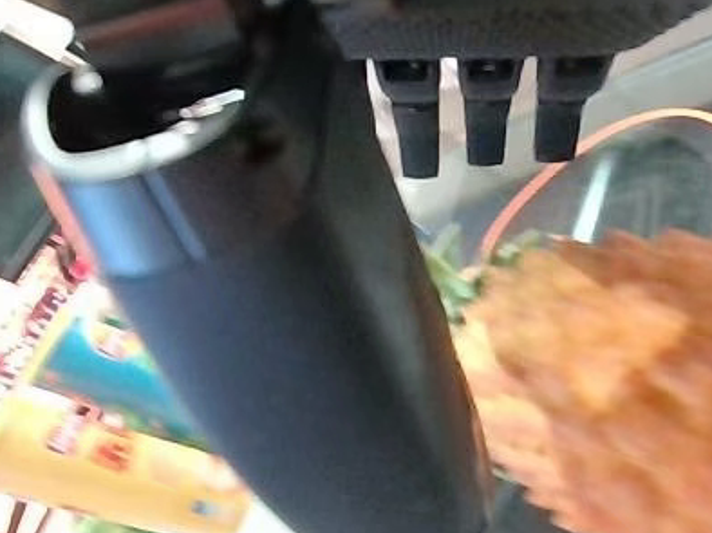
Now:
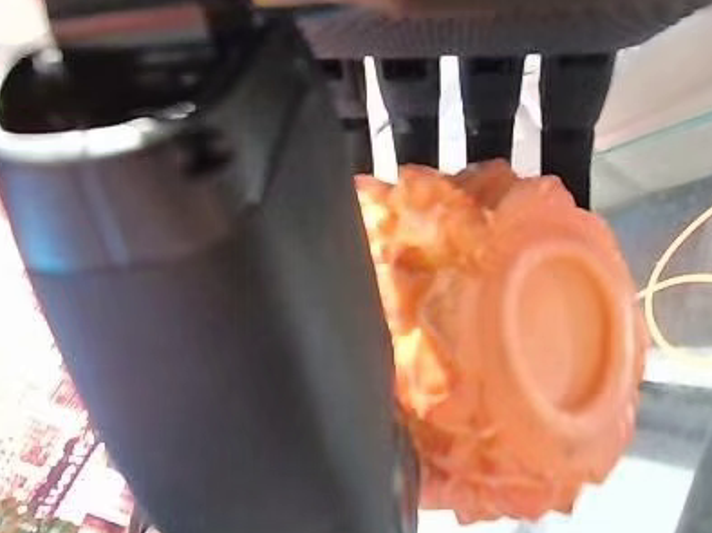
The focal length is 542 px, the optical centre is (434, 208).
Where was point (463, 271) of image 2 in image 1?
hidden
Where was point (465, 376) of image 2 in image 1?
hidden
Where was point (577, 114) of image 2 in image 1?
on the gripper
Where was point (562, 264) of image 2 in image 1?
hidden
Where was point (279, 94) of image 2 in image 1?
on the gripper
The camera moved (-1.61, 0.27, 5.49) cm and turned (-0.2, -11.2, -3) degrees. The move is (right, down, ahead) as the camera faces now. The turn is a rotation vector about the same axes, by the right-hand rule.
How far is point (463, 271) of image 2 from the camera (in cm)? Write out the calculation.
Match in image 1: hidden, so can't triangulate
Estimated depth ≈ 10.7 cm
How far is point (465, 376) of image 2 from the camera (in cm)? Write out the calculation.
Match in image 1: hidden, so can't triangulate
Estimated depth ≈ 10.2 cm
